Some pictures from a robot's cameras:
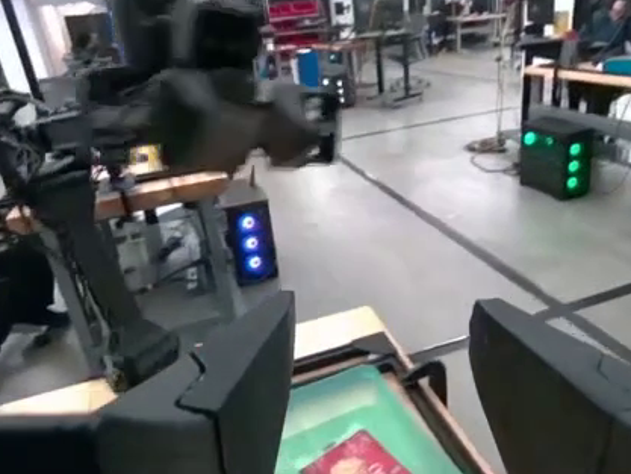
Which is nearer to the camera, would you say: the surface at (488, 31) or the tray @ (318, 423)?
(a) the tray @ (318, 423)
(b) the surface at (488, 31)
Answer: a
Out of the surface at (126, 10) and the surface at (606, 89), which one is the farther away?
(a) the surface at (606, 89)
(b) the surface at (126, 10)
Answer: a
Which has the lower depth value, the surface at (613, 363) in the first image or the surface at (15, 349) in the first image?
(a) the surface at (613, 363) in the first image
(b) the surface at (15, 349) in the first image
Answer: a
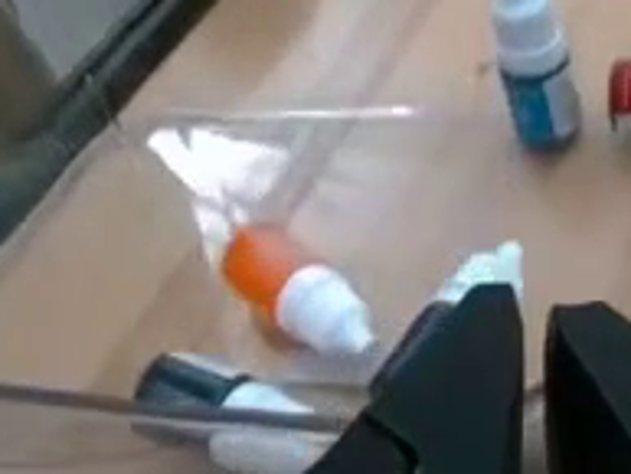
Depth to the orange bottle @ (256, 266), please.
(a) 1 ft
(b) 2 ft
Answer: a
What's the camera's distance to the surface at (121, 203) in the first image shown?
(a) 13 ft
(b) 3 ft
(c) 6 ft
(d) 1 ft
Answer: c
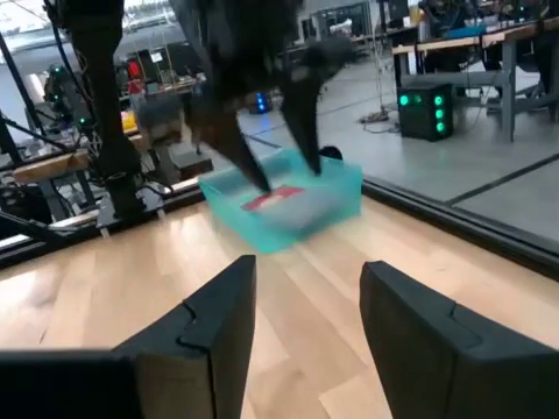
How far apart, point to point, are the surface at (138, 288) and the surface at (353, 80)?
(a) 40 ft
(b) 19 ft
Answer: b
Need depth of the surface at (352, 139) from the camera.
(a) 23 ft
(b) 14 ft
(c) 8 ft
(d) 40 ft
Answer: b
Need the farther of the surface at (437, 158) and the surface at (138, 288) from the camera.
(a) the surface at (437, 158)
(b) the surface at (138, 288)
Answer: a
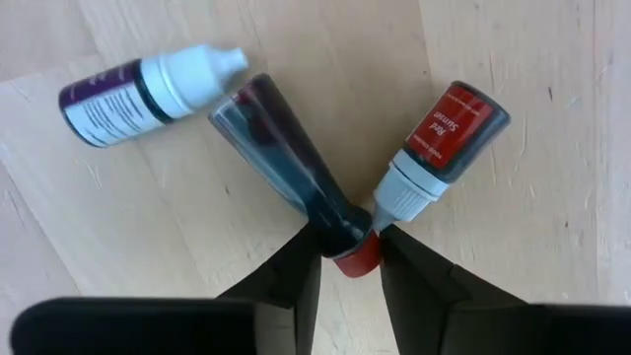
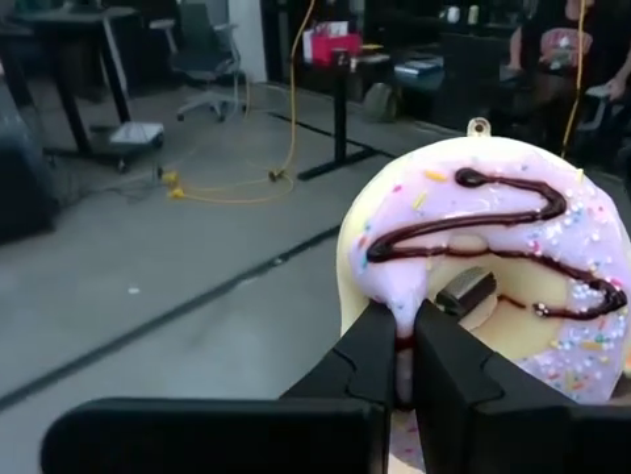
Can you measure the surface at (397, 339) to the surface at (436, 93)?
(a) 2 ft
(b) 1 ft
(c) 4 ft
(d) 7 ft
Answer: d
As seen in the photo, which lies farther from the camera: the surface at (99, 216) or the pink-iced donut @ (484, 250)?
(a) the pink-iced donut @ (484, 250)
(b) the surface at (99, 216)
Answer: b
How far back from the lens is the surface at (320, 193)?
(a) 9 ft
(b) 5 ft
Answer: a
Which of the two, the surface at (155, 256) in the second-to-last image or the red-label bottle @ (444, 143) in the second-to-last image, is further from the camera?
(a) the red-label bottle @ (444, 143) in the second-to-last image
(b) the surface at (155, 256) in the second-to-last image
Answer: b
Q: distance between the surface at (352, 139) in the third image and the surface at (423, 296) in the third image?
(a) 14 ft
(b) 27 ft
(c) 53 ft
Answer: a
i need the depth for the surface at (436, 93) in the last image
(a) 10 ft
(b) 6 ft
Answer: b
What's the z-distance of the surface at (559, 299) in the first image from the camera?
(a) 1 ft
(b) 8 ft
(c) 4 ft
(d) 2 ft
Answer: b
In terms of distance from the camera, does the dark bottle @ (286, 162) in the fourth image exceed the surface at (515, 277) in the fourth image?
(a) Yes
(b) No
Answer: b
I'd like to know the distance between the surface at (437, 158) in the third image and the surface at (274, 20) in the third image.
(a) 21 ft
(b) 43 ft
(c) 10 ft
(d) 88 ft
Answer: c
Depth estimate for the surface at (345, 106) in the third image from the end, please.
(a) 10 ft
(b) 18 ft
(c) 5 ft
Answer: b
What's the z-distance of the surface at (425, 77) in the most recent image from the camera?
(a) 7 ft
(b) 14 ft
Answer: a
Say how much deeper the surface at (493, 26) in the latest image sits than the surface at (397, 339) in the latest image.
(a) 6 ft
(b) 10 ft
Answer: b
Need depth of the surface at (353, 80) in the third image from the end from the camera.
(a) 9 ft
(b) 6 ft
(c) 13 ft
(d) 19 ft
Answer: d
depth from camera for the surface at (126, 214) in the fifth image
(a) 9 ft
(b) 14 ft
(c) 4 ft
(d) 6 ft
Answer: a
